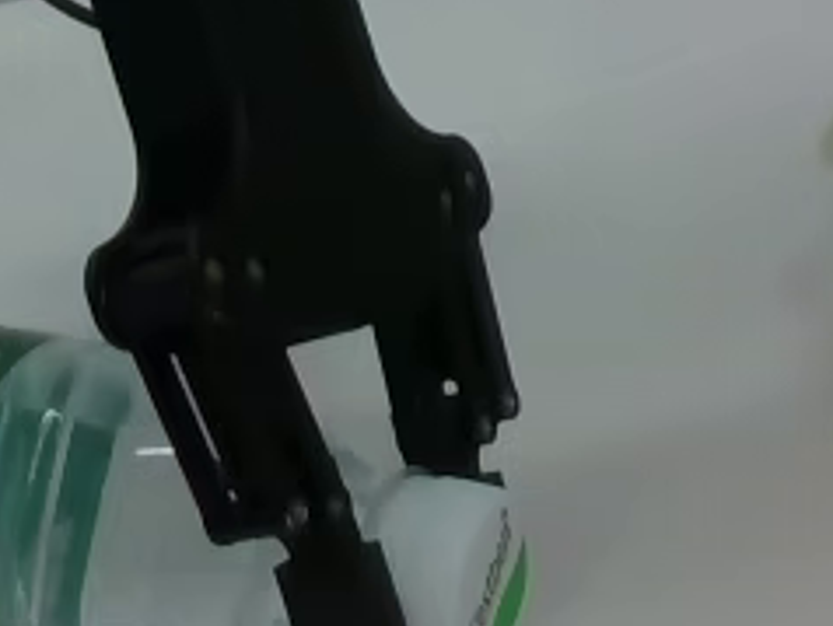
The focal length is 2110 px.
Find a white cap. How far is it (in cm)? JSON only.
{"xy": [453, 540], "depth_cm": 35.7}
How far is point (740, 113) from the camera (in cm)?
65.8
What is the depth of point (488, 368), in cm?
36.8
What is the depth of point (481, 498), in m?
0.365
